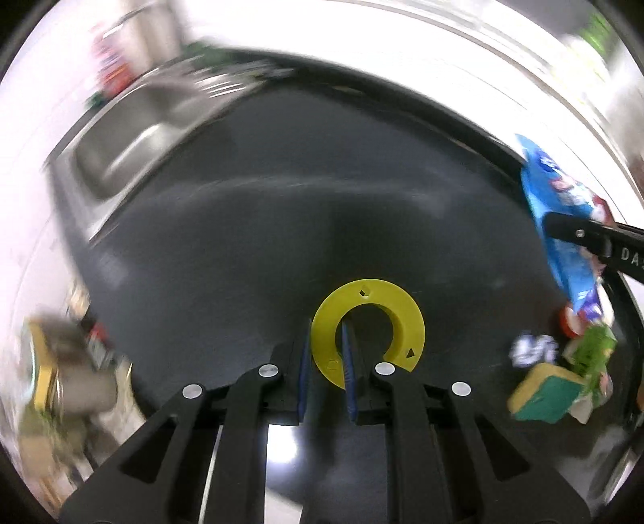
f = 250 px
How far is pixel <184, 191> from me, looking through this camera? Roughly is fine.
27cm from the camera.
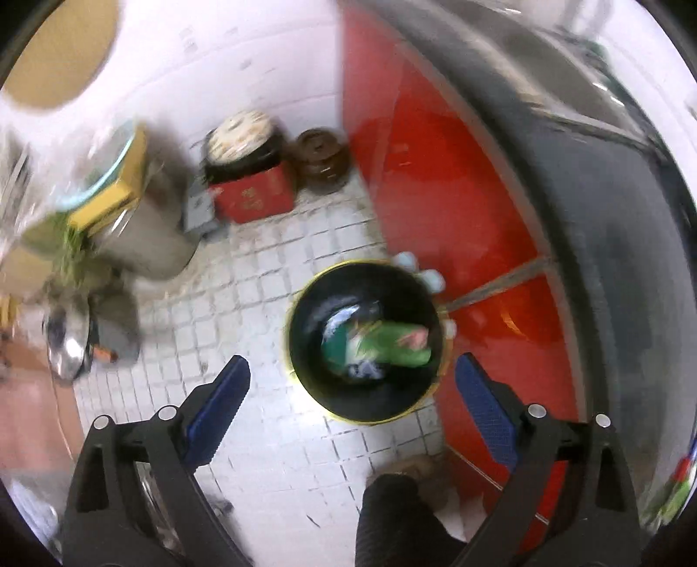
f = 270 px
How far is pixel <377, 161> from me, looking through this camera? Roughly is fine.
64cm from the camera.
